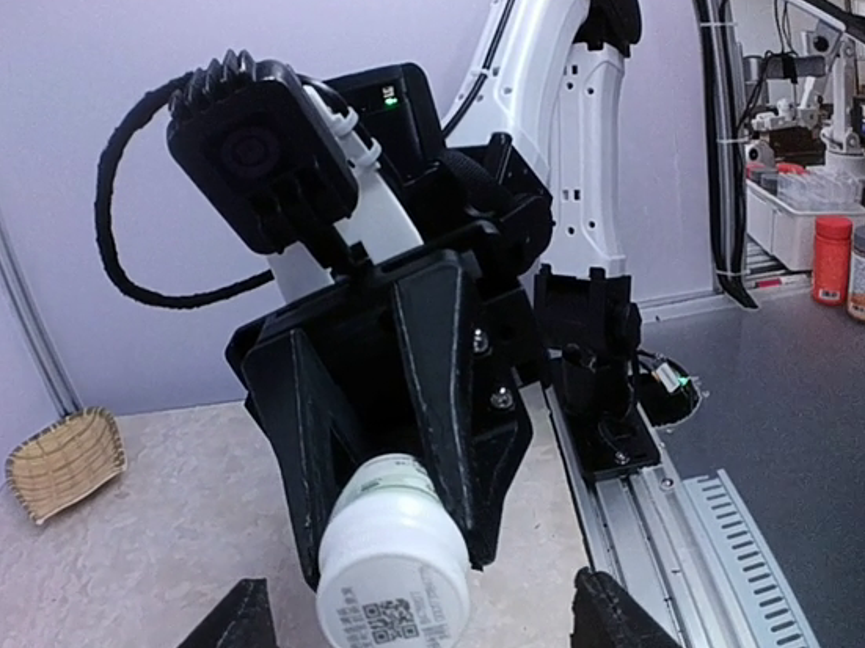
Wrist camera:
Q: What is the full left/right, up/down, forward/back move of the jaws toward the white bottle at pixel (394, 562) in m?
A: 0.005 m left, 0.018 m up, 0.005 m back
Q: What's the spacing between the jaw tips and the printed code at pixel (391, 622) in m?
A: 0.013 m
